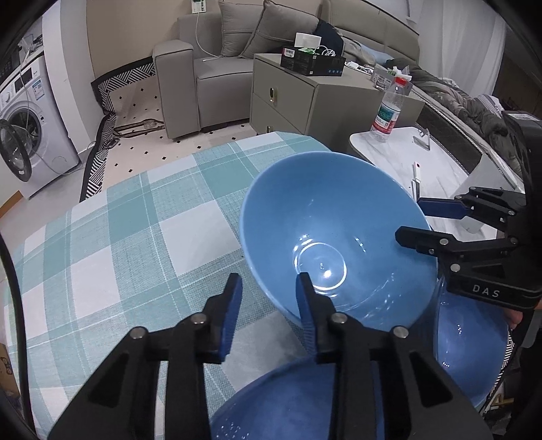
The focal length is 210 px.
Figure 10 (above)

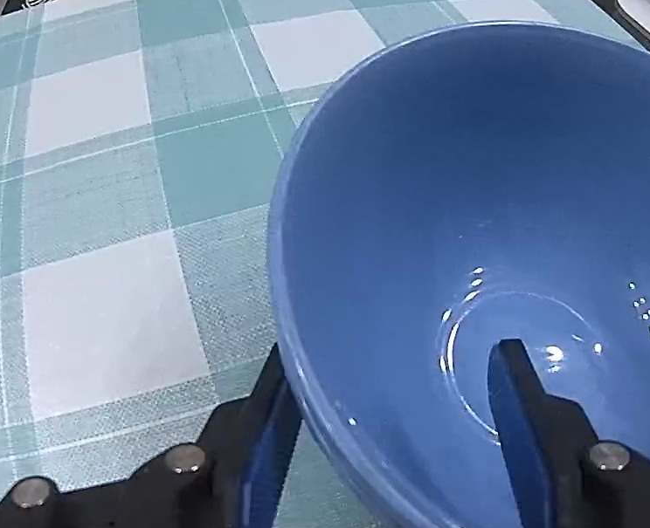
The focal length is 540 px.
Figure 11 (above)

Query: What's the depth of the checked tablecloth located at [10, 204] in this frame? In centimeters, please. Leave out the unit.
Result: 24.0
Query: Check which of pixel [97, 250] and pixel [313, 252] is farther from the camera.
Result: pixel [97, 250]
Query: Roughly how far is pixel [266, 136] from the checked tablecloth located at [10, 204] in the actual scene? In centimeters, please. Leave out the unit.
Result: 14.0
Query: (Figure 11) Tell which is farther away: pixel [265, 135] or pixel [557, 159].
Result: pixel [265, 135]
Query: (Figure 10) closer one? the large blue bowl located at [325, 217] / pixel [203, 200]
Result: large blue bowl located at [325, 217]
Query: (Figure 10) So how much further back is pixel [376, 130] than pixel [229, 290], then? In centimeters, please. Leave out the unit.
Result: 43.5
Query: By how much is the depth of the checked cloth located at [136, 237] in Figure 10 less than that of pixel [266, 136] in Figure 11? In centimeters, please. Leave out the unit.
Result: 5.7
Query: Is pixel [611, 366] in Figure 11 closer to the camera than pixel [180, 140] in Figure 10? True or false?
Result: true
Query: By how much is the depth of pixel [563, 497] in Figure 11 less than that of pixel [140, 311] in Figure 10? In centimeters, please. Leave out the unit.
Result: 9.7
